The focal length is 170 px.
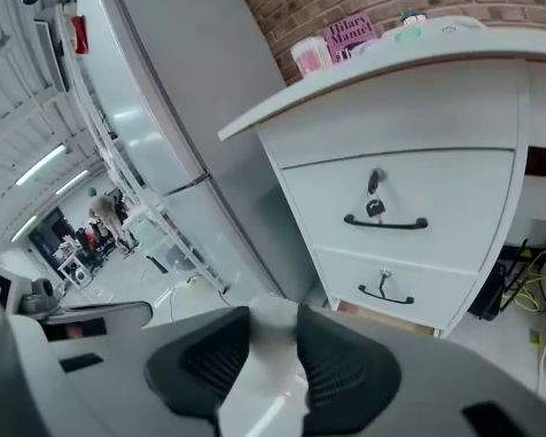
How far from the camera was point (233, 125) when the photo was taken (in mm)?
205

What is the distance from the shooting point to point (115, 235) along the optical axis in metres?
3.217

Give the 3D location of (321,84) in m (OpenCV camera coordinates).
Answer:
(0.038, -0.105, 0.114)

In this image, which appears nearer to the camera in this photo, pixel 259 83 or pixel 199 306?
pixel 259 83

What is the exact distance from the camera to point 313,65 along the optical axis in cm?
20.6

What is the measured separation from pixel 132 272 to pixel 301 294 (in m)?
2.648

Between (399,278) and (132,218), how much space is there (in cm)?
168.0

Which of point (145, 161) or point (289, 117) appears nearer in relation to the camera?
point (289, 117)

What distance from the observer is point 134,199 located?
1.361m

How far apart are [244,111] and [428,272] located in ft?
1.884

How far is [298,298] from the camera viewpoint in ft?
2.336

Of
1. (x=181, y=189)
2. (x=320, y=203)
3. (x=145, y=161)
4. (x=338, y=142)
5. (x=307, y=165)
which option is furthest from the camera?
(x=145, y=161)

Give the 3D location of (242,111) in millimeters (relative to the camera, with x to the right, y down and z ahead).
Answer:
(-88, -312, 459)

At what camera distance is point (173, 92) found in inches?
12.22

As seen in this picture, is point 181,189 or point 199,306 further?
point 199,306

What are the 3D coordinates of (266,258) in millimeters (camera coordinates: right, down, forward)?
(-20, 130, 549)

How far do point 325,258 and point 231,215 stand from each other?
0.256 meters

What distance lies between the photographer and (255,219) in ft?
1.675

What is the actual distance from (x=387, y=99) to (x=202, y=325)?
23.1cm

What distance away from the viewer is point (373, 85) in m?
0.131

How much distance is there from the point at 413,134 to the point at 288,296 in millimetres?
654

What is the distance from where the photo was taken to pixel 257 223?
1.698 ft

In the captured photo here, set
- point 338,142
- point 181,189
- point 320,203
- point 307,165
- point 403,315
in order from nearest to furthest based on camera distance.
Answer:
point 338,142 < point 307,165 < point 320,203 < point 403,315 < point 181,189
